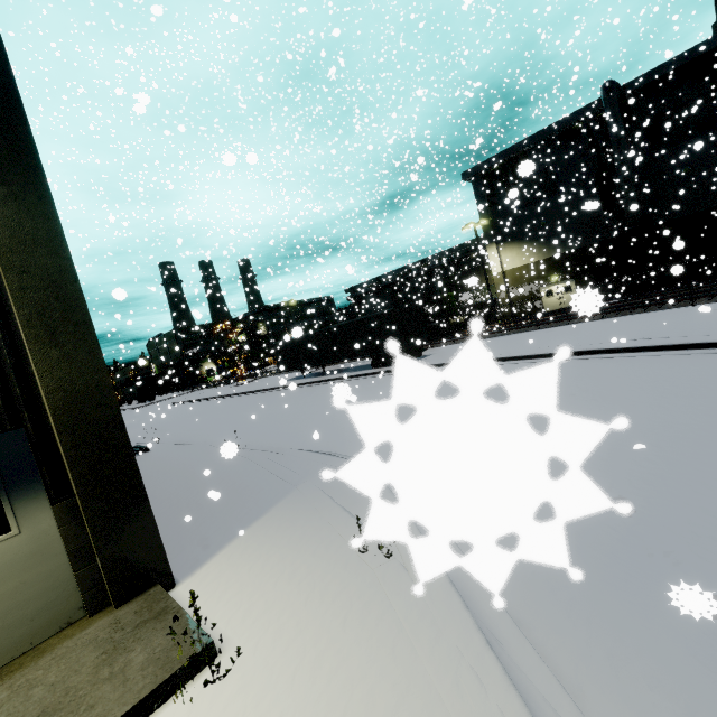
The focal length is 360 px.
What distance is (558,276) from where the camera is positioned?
1227 inches

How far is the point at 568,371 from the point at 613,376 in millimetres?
1833

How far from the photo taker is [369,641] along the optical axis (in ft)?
10.8

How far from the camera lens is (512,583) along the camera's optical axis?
3.88m

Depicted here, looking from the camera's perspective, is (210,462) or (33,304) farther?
(210,462)

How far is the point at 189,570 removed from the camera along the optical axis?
5309mm

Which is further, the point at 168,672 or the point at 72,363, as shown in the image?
the point at 72,363

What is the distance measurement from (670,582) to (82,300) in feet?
23.9

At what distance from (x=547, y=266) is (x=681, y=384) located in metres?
29.6

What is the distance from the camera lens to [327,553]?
4812 mm

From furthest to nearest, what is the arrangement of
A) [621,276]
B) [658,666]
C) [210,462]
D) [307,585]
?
[621,276]
[210,462]
[307,585]
[658,666]

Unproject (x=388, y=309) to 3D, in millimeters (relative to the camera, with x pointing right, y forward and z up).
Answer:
(1870, 22578, 3069)

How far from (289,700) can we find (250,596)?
1.60m

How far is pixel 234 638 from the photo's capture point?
3.78 meters

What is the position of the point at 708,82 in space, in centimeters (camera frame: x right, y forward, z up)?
(2431, 2489, 1917)

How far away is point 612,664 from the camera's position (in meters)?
2.84

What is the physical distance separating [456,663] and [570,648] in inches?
41.0

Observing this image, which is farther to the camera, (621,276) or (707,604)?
(621,276)

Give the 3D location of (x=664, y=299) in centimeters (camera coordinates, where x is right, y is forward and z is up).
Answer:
(1765, 2066, 339)

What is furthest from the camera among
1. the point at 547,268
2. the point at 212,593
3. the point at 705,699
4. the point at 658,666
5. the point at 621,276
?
the point at 547,268

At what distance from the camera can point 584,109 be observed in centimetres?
2892

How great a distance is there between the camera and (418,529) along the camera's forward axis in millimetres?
4832

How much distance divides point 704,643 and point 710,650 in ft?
0.21
